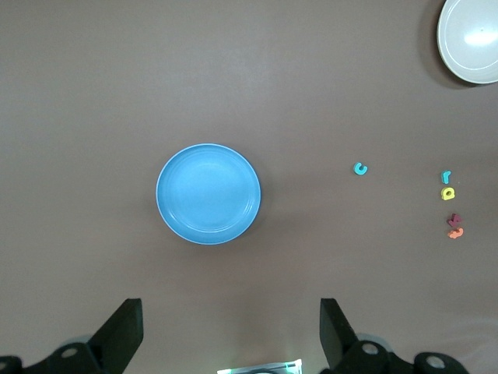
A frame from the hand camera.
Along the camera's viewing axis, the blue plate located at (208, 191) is 0.60 metres out.
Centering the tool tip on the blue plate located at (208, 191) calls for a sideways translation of 0.08 metres to the left.
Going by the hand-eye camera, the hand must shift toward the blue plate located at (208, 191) up.
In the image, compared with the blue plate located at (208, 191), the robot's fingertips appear lower.
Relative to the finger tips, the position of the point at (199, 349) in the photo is lower.
